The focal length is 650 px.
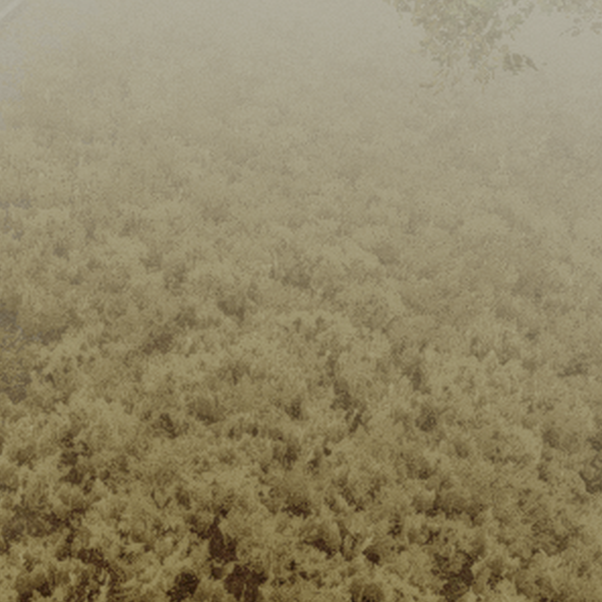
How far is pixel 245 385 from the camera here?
6677mm

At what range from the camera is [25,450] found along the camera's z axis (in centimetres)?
604

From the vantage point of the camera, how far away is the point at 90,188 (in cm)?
993

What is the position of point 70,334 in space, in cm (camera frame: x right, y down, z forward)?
(-259, 37, 720)

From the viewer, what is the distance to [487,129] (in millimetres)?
15187

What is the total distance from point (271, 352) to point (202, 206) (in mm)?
3506

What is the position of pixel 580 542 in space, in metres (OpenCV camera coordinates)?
(2.63, 2.27, 6.25)

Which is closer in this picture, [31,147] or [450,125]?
[31,147]

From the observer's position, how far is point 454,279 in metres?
9.45

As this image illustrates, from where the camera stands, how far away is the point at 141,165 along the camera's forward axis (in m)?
10.9

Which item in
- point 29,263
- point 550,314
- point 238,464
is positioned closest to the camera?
point 238,464

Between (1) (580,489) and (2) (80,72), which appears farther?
(2) (80,72)

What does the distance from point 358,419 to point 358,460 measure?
967 mm

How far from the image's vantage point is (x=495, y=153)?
13884 mm

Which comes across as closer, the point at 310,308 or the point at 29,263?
the point at 29,263

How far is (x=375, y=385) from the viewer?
7.39m

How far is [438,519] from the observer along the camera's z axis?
6159 mm

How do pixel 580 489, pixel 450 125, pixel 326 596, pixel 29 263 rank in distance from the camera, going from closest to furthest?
pixel 326 596 → pixel 580 489 → pixel 29 263 → pixel 450 125

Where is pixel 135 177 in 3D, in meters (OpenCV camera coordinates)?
(-2.47, -1.83, 9.57)

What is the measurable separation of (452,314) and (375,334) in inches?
58.2

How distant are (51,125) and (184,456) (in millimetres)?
7357

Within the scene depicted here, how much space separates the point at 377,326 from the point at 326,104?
7531 millimetres

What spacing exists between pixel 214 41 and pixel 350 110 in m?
4.80
